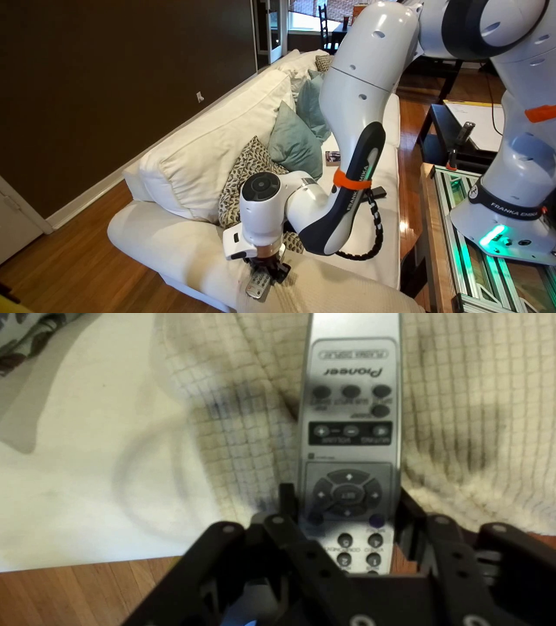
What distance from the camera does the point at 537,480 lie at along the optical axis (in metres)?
0.169

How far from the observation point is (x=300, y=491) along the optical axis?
0.148 m

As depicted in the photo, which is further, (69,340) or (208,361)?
(69,340)

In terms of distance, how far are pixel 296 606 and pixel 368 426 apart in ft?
0.284

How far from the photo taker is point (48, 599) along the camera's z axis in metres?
1.092

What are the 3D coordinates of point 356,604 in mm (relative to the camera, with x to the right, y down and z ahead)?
(18, 31, 74)

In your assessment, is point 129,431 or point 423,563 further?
point 129,431

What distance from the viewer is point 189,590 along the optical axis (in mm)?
88

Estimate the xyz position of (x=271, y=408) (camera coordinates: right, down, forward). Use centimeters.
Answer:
(-0.4, -3.0, 15.1)

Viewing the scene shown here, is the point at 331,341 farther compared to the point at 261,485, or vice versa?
the point at 261,485

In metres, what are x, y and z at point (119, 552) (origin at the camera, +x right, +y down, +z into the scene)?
(-0.109, 0.055, 0.217)

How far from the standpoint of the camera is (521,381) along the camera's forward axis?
0.152m

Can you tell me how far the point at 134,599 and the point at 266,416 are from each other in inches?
44.87

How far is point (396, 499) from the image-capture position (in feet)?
0.472

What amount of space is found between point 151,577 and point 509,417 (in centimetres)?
109.4

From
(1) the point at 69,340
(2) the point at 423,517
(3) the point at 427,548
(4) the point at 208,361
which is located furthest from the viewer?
(1) the point at 69,340

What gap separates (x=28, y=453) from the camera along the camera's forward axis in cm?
17.5

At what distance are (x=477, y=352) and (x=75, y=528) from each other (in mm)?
243

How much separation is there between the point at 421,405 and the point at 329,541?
0.262ft

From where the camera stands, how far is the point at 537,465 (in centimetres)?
16.5

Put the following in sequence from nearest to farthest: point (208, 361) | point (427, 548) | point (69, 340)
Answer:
point (427, 548) < point (208, 361) < point (69, 340)

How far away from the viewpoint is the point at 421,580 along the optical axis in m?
0.095

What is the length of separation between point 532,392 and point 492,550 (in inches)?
3.49
